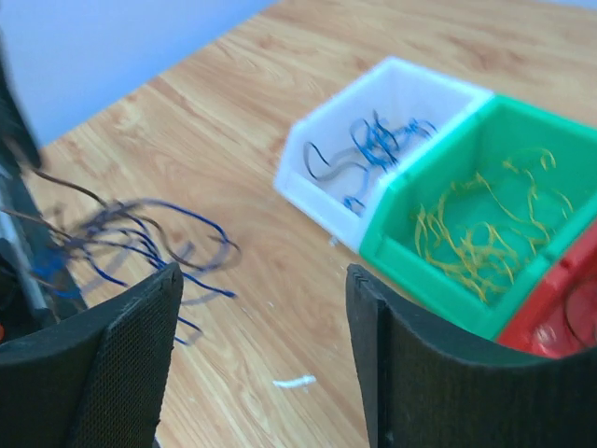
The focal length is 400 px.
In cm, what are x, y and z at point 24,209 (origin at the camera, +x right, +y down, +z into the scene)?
(-38.7, -2.0, 54.6)

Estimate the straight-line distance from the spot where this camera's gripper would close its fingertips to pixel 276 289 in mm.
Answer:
228

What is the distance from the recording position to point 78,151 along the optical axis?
1.928 feet

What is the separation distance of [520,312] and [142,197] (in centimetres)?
41.8

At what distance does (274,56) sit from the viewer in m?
0.632

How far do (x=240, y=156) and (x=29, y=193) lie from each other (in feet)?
1.075

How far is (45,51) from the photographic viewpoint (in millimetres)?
589

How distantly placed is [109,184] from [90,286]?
15.9 centimetres

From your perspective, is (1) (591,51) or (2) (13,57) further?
(2) (13,57)

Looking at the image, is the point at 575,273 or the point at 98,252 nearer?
the point at 575,273

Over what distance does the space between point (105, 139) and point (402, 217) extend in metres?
0.471

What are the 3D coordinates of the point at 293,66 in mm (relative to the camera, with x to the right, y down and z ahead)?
(-8, -237, 602)

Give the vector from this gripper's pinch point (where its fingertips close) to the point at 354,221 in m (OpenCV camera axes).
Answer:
(0.060, -0.021, 0.199)

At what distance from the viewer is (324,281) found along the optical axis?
368mm

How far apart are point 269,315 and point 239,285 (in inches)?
1.79

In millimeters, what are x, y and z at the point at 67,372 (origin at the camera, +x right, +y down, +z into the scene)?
(-39, 25, 66)

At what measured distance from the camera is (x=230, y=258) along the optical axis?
406mm

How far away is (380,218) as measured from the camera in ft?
1.063

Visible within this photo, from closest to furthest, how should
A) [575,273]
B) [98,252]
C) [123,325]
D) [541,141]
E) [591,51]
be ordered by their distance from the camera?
[123,325] < [575,273] < [541,141] < [98,252] < [591,51]

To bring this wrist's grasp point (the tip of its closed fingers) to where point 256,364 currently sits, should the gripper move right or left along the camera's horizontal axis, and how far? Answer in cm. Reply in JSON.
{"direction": "left", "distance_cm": 2.2}

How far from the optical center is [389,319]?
0.094 m

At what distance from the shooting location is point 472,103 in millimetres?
356

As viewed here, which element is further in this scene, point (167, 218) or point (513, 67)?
point (513, 67)

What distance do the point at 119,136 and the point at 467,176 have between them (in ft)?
1.579

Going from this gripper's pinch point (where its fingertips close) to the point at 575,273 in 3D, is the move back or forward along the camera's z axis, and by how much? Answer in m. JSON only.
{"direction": "forward", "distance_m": 0.102}

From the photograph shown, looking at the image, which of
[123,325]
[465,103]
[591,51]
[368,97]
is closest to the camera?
[123,325]

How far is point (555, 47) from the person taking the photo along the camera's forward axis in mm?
501
